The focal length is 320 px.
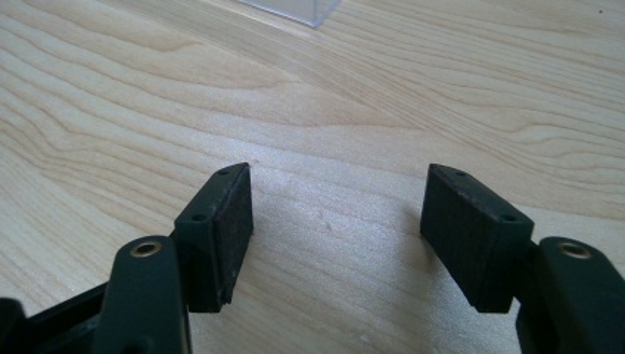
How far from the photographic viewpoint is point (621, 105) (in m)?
0.14

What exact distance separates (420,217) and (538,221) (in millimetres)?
41

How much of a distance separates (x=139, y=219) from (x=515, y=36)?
188 mm

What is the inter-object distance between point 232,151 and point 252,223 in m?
0.03

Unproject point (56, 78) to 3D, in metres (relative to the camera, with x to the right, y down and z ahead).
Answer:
(-0.113, -0.043, 0.141)

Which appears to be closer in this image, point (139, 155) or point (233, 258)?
point (233, 258)

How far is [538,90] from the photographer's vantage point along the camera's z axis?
0.14 meters

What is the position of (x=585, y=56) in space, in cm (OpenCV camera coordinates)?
(13.0, -5.7, 15.1)

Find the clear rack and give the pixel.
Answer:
[295,11]

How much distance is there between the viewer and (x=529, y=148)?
12.6 cm

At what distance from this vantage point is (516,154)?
0.12 m

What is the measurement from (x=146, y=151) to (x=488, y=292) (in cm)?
12.1

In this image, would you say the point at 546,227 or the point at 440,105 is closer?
the point at 546,227

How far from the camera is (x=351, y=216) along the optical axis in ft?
0.36

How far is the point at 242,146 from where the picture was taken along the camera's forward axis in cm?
12.4

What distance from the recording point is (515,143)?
127 millimetres

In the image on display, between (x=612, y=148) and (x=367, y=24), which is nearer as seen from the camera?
(x=612, y=148)

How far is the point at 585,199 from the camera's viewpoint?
4.54 inches
